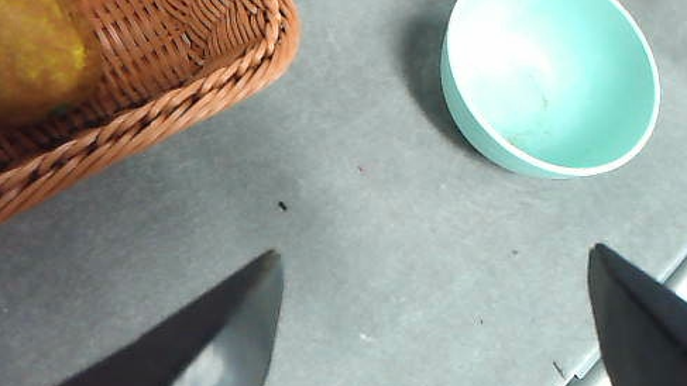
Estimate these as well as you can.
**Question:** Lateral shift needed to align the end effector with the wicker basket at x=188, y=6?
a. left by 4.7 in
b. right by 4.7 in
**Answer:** a. left by 4.7 in

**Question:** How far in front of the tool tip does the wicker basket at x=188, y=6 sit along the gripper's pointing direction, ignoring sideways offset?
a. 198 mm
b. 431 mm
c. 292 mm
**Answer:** a. 198 mm

